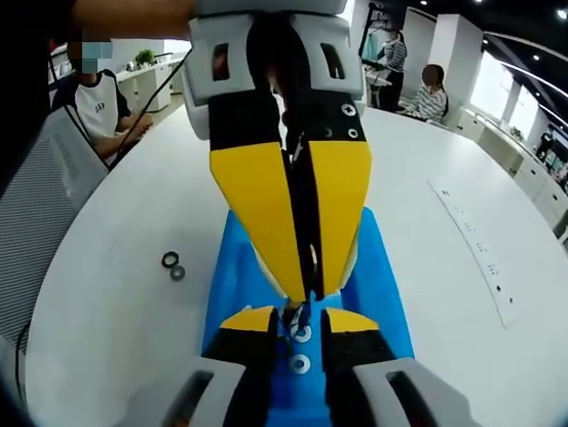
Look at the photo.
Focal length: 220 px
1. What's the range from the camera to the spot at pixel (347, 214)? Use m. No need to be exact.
0.06m, roughly.
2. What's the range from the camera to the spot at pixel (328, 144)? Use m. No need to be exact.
0.06m, roughly.
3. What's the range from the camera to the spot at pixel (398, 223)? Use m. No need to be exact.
0.25m, roughly.
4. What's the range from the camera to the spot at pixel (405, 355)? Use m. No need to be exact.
0.10m, roughly.
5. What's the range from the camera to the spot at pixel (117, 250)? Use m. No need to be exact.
0.19m, roughly.
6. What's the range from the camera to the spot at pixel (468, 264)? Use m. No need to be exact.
0.20m, roughly.
